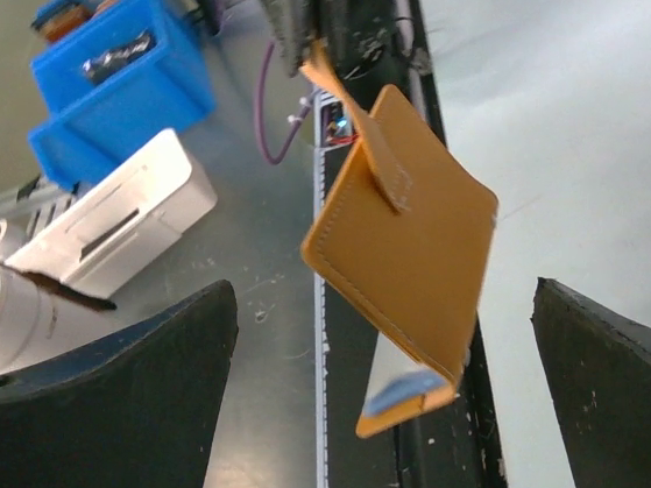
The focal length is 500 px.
Operator: What's the camera's distance to the orange leather at (397, 245)? A rough figure will do.
Robot: 18 centimeters
